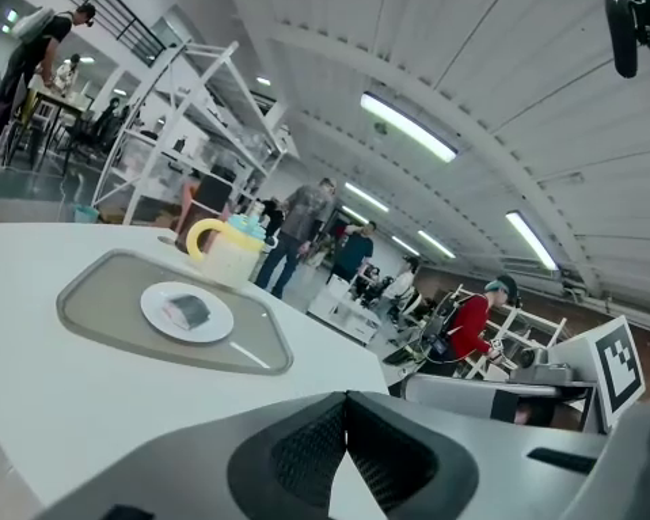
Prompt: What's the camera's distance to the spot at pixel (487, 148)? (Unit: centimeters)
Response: 165.8cm

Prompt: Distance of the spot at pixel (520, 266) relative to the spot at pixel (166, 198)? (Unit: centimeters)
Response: 540.4cm

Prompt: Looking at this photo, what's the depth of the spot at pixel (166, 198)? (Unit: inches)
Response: 63.1in

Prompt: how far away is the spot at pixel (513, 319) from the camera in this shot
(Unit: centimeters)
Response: 260.6cm

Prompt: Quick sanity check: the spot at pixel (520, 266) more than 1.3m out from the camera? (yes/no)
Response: Yes

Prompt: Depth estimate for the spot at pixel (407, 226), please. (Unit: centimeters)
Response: 487.5cm

